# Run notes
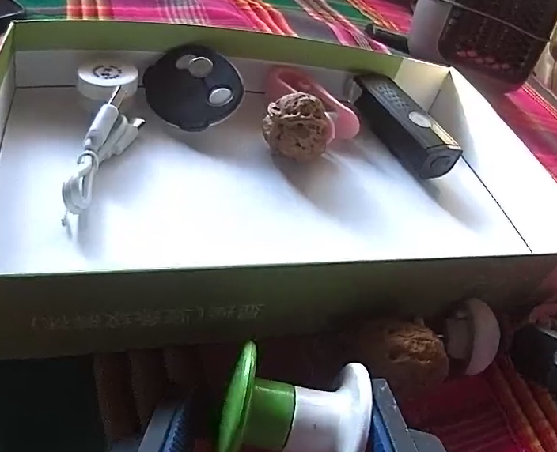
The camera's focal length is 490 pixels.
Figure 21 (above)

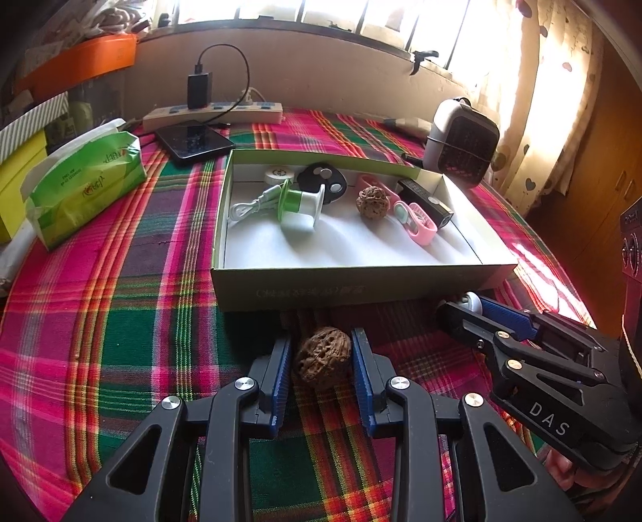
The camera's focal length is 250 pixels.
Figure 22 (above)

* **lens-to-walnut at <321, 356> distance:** 4.1 in.
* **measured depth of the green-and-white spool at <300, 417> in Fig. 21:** 4.1 in.
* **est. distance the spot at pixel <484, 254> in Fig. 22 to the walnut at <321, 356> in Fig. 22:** 8.1 in.
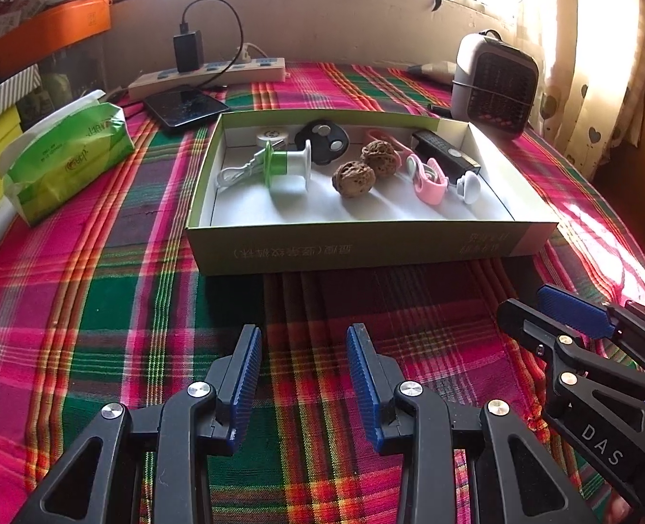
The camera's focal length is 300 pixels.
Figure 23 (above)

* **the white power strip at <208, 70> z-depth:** 14.0 in.
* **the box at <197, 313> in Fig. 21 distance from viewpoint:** 4.8 in.
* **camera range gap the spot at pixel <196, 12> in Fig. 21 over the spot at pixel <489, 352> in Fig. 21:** 6.6 in.
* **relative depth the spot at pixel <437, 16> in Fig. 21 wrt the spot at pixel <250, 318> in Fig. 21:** 7.7 in.
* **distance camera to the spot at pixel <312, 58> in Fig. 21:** 9.5 in.
